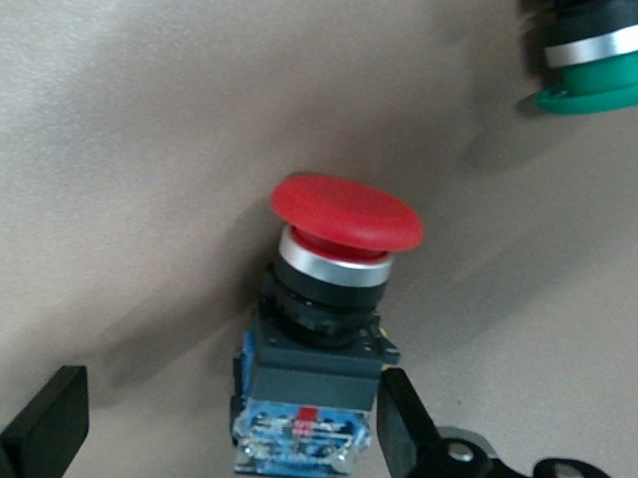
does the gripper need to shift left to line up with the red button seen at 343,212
Nope.
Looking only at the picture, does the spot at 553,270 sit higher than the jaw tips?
Yep.
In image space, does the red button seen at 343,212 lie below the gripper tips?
Nope.
